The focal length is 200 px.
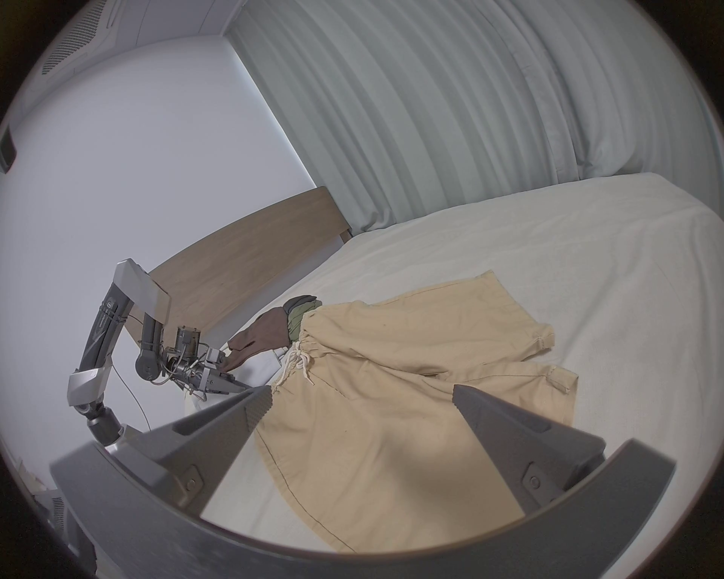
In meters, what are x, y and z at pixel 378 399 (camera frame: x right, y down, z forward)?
(0.023, 0.143, 0.239)

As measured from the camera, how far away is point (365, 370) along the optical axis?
291 mm

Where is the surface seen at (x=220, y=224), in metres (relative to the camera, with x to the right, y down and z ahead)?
(-0.789, -0.374, 0.925)

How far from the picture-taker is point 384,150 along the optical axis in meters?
1.026

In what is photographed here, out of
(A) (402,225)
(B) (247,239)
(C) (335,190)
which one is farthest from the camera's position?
(C) (335,190)

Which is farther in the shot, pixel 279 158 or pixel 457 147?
pixel 279 158

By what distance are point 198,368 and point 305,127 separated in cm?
152.2

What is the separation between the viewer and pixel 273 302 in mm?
900

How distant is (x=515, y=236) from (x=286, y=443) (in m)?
0.681

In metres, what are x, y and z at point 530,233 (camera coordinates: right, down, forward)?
(0.451, -0.152, 0.404)

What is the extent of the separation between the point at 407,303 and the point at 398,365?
0.178 metres

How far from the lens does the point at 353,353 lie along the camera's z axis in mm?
315

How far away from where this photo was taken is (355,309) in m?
0.450

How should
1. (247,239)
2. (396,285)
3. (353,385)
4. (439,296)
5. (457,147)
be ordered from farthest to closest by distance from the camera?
(247,239) > (457,147) > (396,285) > (439,296) > (353,385)

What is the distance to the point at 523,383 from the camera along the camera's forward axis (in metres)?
0.130

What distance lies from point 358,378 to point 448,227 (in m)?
0.702

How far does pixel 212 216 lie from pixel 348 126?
0.990m

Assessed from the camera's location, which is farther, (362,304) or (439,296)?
(362,304)

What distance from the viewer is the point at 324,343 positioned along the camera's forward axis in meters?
0.370

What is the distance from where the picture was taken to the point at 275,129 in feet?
3.789

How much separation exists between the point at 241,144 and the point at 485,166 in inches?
58.45

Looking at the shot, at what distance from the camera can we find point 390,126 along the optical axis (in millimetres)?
884

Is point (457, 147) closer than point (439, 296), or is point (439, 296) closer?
point (439, 296)
